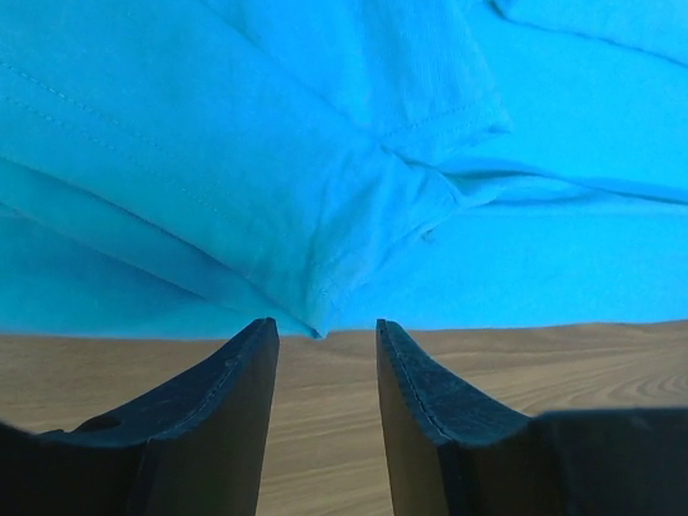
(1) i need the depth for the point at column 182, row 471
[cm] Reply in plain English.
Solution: It's about 6.6 centimeters away.
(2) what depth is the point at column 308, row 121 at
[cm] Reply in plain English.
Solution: 15.9 centimeters.
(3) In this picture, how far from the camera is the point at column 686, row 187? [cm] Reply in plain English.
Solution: Looks like 27.8 centimeters.
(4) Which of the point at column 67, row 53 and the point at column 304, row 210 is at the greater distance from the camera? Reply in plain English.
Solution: Farther: the point at column 304, row 210
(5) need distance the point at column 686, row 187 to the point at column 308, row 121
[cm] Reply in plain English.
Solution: Close to 23.8 centimeters.
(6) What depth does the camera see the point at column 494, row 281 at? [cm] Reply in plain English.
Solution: I'd estimate 23.6 centimeters.
